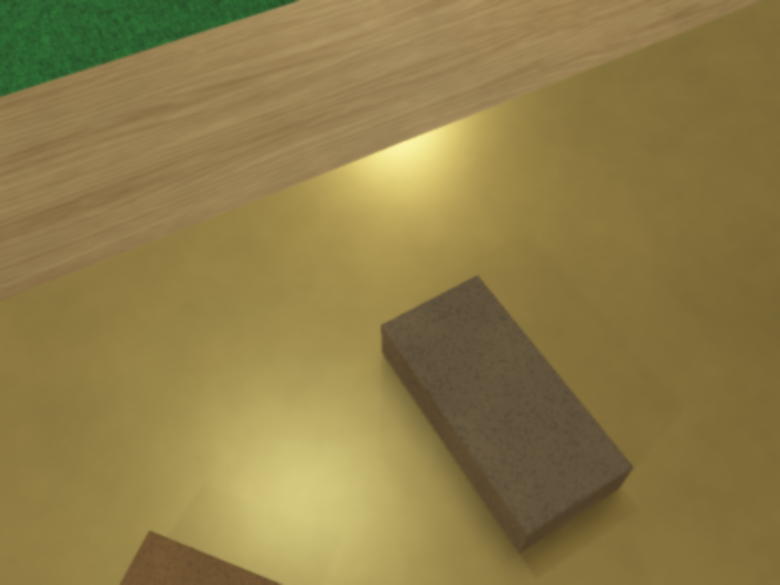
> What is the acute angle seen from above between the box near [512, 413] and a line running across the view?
59°
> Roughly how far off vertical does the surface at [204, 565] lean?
90°
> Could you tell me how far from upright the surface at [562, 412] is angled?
90°
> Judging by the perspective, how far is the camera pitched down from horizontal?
57°
